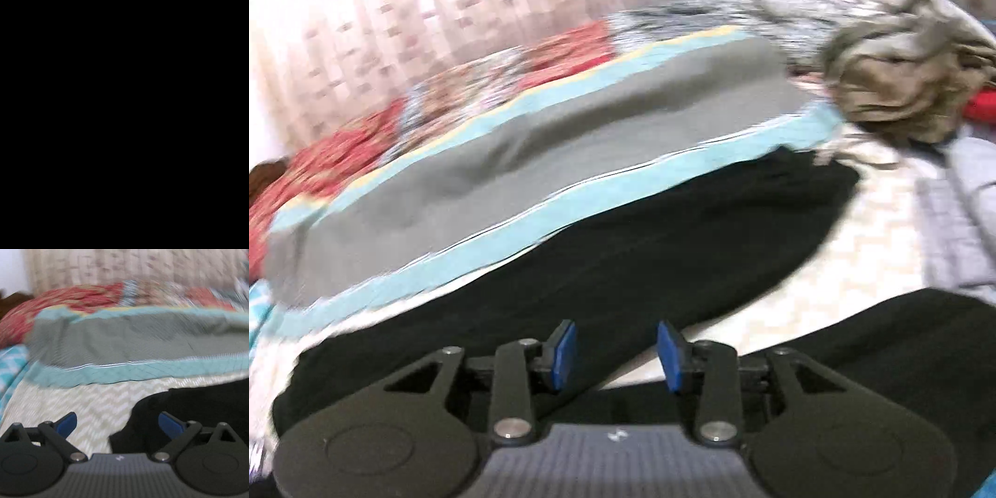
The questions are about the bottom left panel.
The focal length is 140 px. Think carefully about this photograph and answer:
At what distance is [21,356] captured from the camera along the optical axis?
1.515ft

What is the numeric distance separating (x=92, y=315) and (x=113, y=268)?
2.285ft

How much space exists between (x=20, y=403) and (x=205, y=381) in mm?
541

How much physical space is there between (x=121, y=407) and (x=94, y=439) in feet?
0.30

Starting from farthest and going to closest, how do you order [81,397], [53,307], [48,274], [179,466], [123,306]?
[48,274] > [123,306] > [53,307] > [81,397] > [179,466]

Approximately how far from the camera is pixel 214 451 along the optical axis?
5.3 cm

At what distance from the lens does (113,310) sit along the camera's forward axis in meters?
0.59

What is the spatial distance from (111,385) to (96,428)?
0.13 metres

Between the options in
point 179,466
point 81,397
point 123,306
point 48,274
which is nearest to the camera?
point 179,466

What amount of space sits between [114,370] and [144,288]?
0.69 metres

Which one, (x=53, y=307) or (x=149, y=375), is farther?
(x=53, y=307)

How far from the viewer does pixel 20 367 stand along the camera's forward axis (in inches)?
16.94

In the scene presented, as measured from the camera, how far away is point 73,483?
0.128ft

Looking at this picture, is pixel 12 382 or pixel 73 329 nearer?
pixel 12 382

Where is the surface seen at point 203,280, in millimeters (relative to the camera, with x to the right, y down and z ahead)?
(751, -894, 986)

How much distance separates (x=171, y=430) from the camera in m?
0.11

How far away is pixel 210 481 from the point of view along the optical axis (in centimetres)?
3.5

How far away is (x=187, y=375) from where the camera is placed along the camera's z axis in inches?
14.27

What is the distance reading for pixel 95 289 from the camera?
84.2 cm

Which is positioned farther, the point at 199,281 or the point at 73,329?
the point at 199,281

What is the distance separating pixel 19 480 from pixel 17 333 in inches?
25.97

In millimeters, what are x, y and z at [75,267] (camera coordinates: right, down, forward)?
(-405, -913, 921)

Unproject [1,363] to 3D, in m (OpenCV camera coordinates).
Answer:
(-0.469, -0.046, 0.392)
